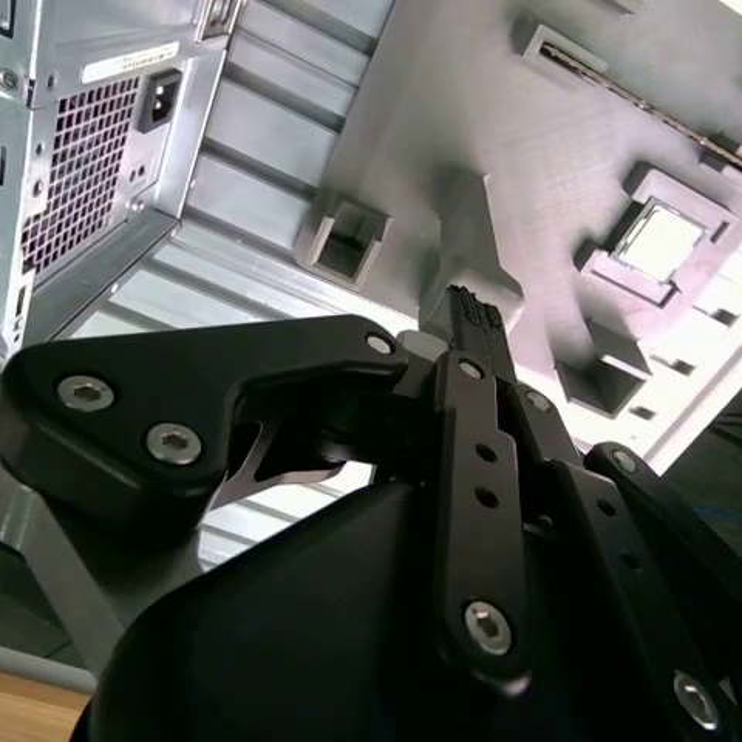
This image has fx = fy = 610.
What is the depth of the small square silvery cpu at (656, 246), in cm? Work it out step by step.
Physical size ~ 3.5 cm
Edge pixels: (640, 271), (679, 212)
Size in pixels = sqrt((679 - 640)**2 + (271 - 212)**2) = 71 px
Distance from the camera = focal length * physical size / size in pixels = 610 * 3.5 / 71 = 30.1 cm
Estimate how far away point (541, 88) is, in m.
0.295
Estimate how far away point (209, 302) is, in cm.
36.8
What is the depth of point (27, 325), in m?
0.215
